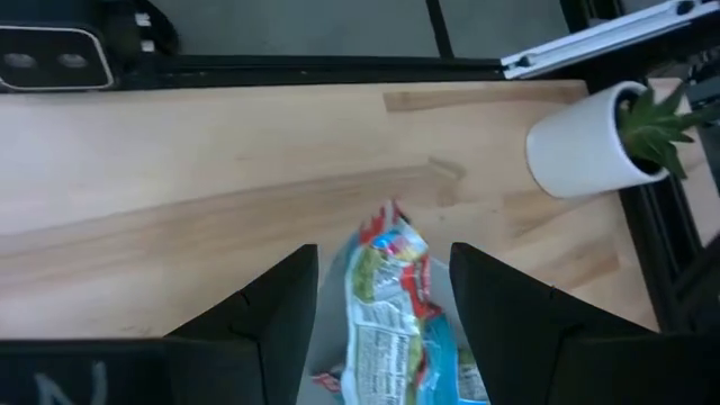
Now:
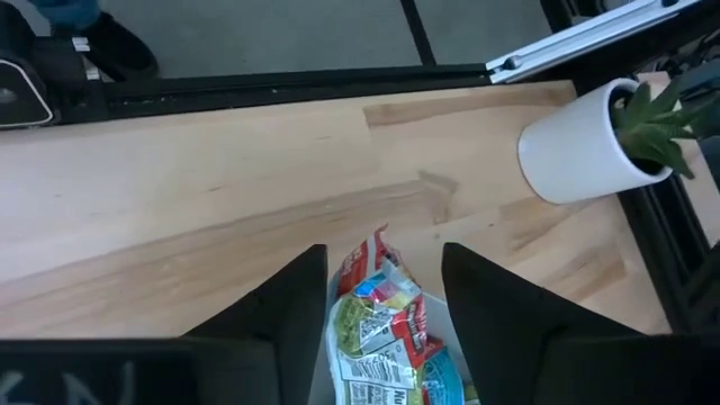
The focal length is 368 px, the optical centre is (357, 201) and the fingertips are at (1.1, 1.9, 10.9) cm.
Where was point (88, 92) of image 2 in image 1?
[140, 62]
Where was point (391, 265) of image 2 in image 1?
[405, 224]
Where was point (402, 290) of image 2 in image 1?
[413, 245]
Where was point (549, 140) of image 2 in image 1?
[557, 135]
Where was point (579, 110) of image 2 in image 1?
[587, 109]
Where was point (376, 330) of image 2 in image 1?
[387, 280]
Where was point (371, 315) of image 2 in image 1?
[385, 266]
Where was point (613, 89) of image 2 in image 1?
[620, 91]
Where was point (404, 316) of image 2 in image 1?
[412, 271]
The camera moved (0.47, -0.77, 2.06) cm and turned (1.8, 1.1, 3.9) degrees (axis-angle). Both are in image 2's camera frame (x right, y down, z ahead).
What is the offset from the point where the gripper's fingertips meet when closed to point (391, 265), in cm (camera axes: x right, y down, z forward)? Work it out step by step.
In image 1: (405, 224)
Lens distortion: small
With the camera's turn undone = (405, 224) rotated by (-1.8, -1.1, -3.9) degrees = (400, 232)
Shift in y = 232 - 265 = -33 px
Pixels from centre = 232 - 201 = 31 px
Depth = (focal length * move down - pixels from centre * move ahead) / shift = (368 * (-0.77) - 31 * 2.06) / (-33) = (-283.36 - 63.86) / (-33) = -347.22 / (-33) = 10.5 cm
Right of the camera = (x - centre x) * depth / focal length = (391 - 357) * 10.5 / 368 = 1.0 cm
Down from the camera = (y - centre y) * depth / focal length = (265 - 201) * 10.5 / 368 = 1.8 cm
From the fingertips = (right, down, depth) - fingertips = (1.0, 1.8, 10.5) - (1.1, 1.9, 10.9) = (-0.1, -0.1, -0.4) cm
Between the fingers? yes
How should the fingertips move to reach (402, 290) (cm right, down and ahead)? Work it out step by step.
In image 1: (413, 245)
Lens distortion: small
With the camera's turn undone = (413, 245) rotated by (-1.8, -1.1, -3.9) degrees = (409, 253)
Shift in y = 253 - 290 = -37 px
Pixels from centre = 253 - 201 = 52 px
Depth = (focal length * move down - pixels from centre * move ahead) / shift = (368 * (-0.77) - 52 * 2.06) / (-37) = (-283.36 - 107.12) / (-37) = -390.48 / (-37) = 10.6 cm
Right of the camera = (x - centre x) * depth / focal length = (402 - 357) * 10.6 / 368 = 1.3 cm
Down from the camera = (y - centre y) * depth / focal length = (290 - 201) * 10.6 / 368 = 2.6 cm
From the fingertips = (right, down, depth) - fingertips = (1.3, 2.6, 10.6) - (1.1, 1.9, 10.9) = (0.2, 0.7, -0.3) cm
Between the fingers? yes
